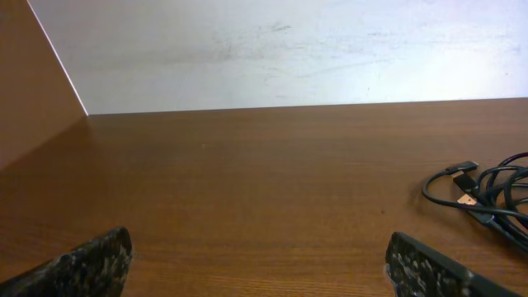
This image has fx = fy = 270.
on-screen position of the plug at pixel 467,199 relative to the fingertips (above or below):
Above
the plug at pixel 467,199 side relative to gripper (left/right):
Right
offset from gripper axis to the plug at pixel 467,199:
250 millimeters right, 126 millimeters down
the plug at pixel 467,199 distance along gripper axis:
196 millimeters
